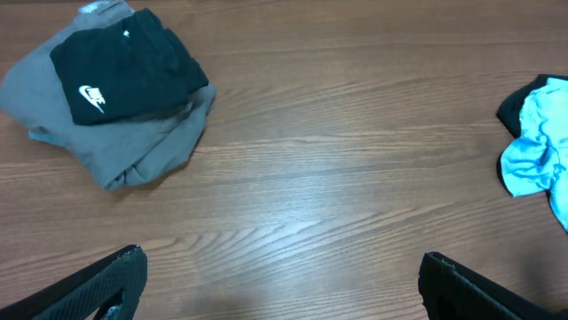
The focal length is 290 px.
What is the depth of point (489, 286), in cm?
6.8
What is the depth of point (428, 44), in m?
0.682
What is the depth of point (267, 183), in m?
0.528
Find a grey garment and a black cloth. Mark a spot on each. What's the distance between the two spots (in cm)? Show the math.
Grey garment: pixel (129, 150), depth: about 43.3 cm
Black cloth: pixel (130, 74), depth: about 43.0 cm
Gap in the image plane: about 11.5 cm
Depth gap = 43.3 - 43.0 = 0.3 cm
Straight-line distance = sqrt(gap in the image plane^2 + depth gap^2) = sqrt(11.5^2 + 0.3^2) = 11.5 cm
